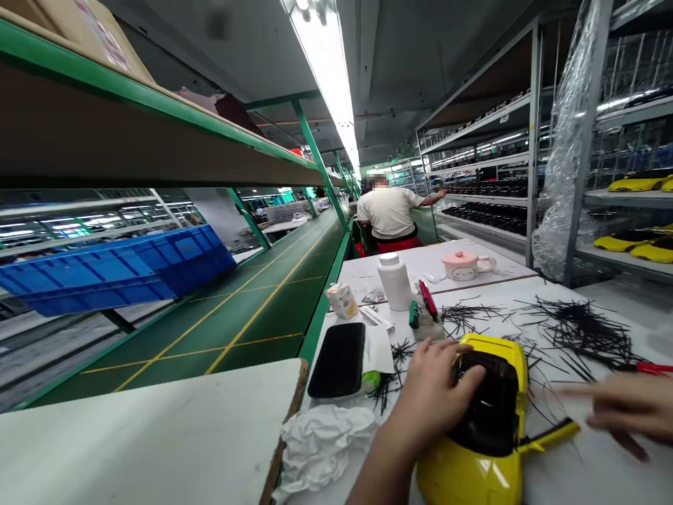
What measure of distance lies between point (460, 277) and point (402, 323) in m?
0.262

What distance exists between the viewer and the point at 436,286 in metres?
0.614

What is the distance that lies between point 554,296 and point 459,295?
0.205 metres

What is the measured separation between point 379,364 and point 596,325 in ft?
1.317

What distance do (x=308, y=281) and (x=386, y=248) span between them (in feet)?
3.421

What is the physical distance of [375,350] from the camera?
0.394 meters

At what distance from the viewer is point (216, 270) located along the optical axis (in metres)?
1.398

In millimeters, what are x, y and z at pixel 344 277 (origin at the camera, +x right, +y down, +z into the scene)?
(32, 129, 863)

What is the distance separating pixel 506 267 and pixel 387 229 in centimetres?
119.5

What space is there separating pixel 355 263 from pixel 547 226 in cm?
80.1

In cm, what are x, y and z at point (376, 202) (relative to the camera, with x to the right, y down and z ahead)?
(32.5, -52.7, 174.6)

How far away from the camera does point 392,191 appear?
1.747m

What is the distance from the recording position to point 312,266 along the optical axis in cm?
111.2

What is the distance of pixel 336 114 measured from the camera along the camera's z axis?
57.93 inches

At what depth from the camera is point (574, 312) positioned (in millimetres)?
357

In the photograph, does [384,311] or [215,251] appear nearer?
[384,311]

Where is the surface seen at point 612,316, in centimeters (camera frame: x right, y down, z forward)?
(51.4, 16.0, 32.3)

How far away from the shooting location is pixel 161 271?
1.132 m

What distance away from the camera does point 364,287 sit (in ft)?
2.416
